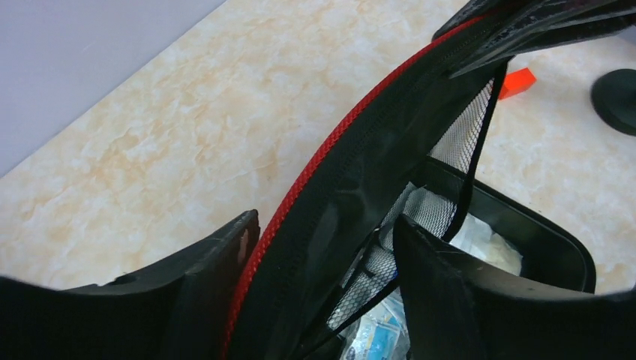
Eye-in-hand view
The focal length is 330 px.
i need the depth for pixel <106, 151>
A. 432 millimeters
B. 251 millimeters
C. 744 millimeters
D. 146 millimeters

A.

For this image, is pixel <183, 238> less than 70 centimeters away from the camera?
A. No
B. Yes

B.

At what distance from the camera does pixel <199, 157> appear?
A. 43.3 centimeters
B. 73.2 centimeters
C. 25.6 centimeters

A.

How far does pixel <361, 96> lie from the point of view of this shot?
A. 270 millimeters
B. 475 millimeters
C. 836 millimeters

B.

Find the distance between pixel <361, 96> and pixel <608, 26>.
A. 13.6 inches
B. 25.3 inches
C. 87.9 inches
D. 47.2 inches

A.

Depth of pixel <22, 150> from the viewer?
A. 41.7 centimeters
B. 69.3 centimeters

A.

